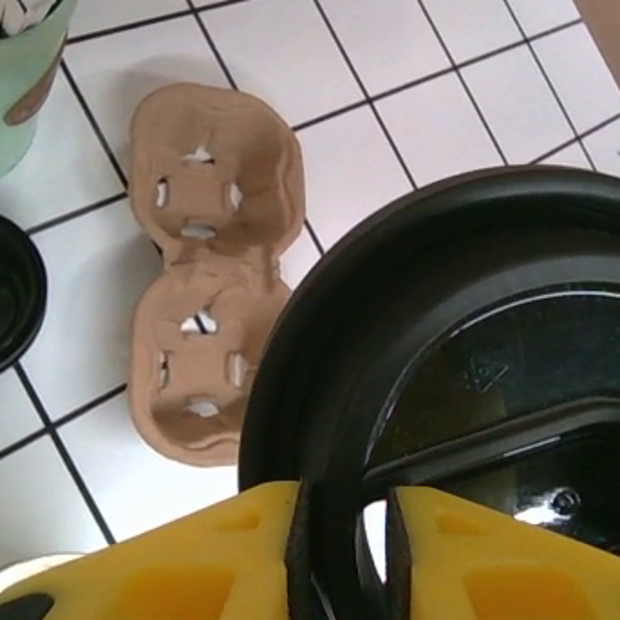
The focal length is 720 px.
Is the brown pulp cup carrier at 212,295 to the gripper's left or to its right? left
Is the black lid at 544,347 to the gripper's left or to its right? right
How far forward, along the gripper's axis, is the black lid at 544,347 from the tips of the jaws in m? Digits only. 0.016
How far in front of the end effector tip, along its axis, is the brown pulp cup carrier at 212,295 in m? Digits only. 0.290
